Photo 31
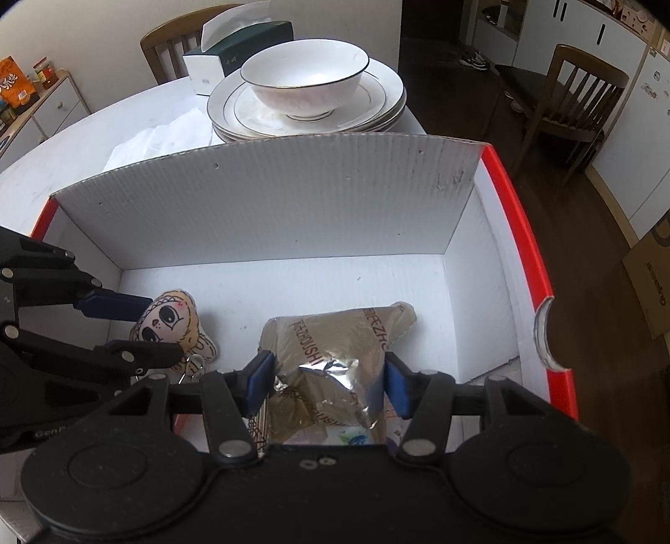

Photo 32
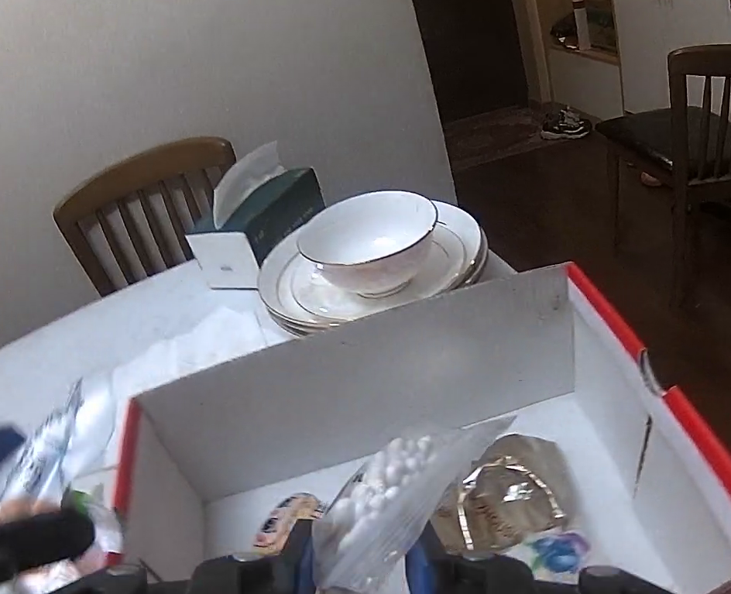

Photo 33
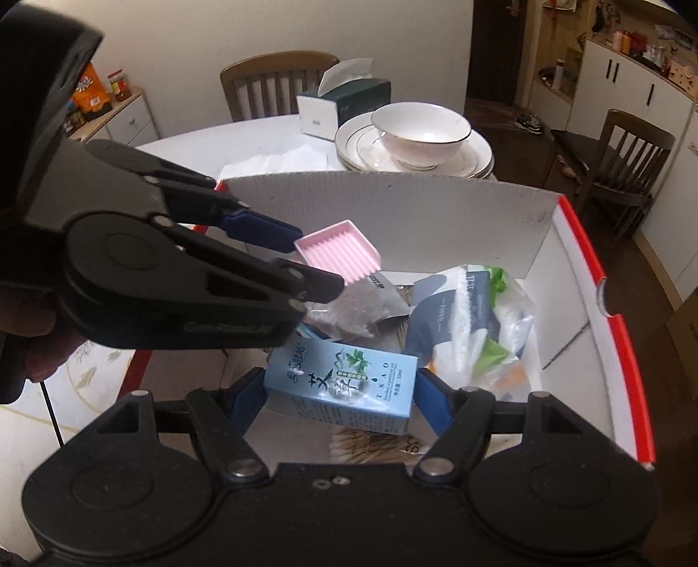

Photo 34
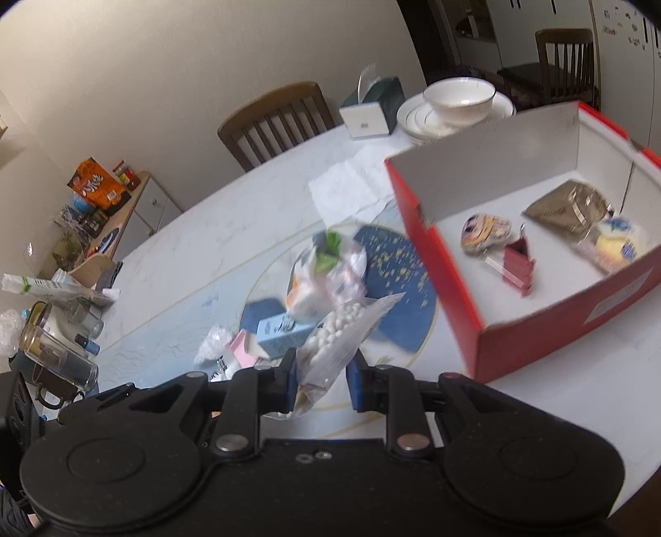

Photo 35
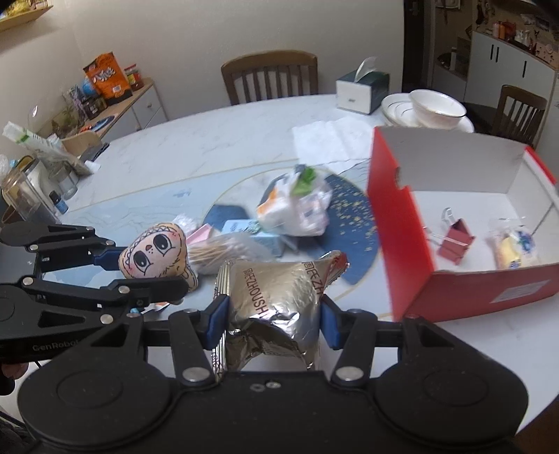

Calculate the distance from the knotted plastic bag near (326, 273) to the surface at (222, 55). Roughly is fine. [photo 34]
1111 millimetres
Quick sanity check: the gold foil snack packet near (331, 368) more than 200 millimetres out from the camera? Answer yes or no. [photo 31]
no
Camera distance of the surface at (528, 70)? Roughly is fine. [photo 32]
2943 millimetres
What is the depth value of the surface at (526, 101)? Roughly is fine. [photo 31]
936 millimetres
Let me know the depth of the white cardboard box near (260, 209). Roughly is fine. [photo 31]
181 millimetres
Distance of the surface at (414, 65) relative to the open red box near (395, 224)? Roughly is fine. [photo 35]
3179 millimetres
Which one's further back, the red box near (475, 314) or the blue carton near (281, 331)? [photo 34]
the blue carton
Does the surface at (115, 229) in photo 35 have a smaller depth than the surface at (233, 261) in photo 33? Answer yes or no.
no
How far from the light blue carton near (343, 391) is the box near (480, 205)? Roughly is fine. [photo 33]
186 millimetres
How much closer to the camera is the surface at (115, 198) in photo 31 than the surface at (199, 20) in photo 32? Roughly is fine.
954 millimetres
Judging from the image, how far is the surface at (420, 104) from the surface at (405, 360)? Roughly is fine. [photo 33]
358 millimetres
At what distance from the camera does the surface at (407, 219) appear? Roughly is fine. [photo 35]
203 millimetres
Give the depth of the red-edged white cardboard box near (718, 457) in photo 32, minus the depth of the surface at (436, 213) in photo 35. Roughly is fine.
-117 millimetres
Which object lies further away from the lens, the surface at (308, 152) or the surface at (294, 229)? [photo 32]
the surface at (308, 152)
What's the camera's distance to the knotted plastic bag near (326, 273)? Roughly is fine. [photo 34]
296 millimetres
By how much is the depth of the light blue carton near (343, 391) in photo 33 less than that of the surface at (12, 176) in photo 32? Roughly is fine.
999 millimetres
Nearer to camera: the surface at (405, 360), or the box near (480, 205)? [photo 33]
the surface at (405, 360)
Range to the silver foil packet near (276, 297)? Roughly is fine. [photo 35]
126 millimetres
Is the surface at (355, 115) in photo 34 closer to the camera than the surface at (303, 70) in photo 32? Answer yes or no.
yes
